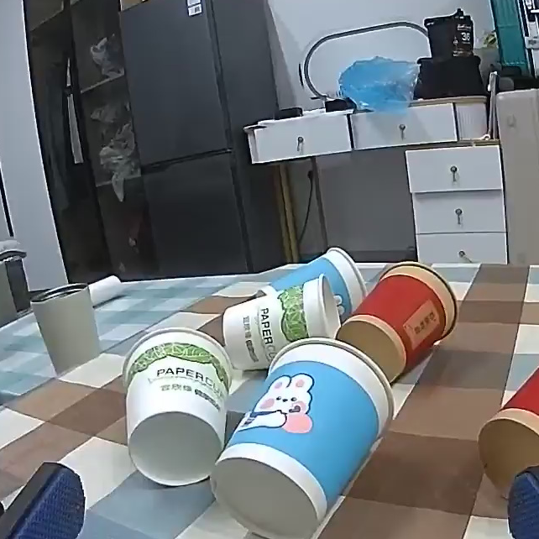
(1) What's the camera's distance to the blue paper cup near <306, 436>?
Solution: 22.0 cm
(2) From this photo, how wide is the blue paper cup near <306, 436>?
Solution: 5.8 cm
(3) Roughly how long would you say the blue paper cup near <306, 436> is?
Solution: 10.3 cm
